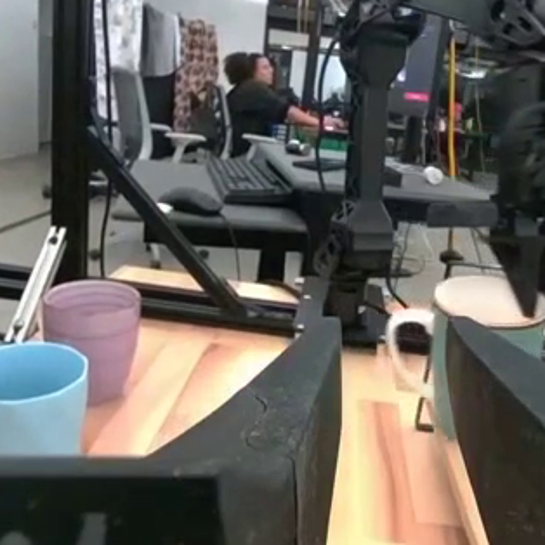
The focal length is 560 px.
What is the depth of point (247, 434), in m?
0.06
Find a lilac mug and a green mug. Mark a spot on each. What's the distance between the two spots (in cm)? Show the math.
Lilac mug: at (94, 306), depth: about 54.6 cm
Green mug: at (472, 297), depth: about 51.3 cm
Gap in the image plane: about 36.1 cm
Depth gap = 54.6 - 51.3 = 3.3 cm
Distance = sqrt(gap in the image plane^2 + depth gap^2) = sqrt(36.1^2 + 3.3^2) = 36.3 cm
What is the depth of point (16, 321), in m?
0.63
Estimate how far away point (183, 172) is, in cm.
129.5
